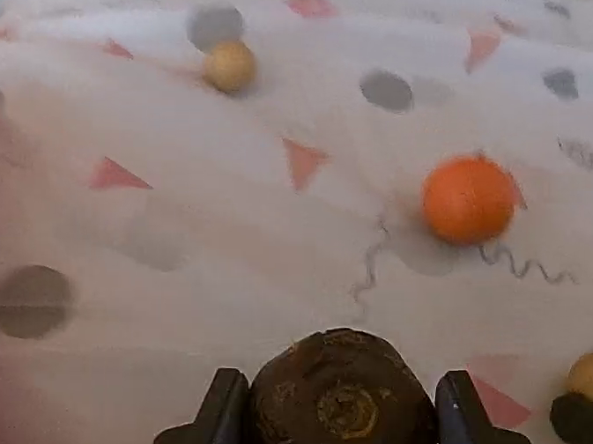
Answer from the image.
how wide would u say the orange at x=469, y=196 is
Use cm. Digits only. 3.9
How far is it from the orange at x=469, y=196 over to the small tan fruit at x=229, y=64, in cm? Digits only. 13.2
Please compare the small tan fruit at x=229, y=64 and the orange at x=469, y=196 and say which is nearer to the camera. orange
